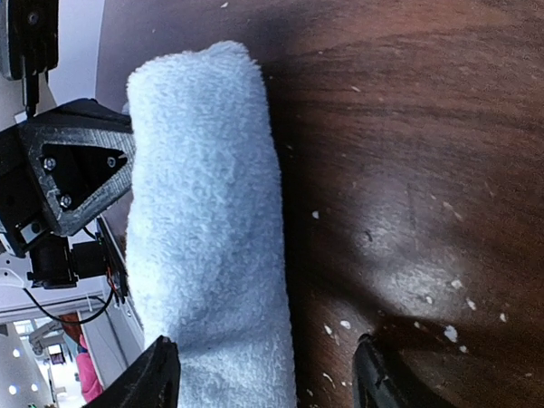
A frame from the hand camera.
Q: how far from the cloth at <206, 247> are the gripper tips right now
In mm, please. Digits only.
A: 41
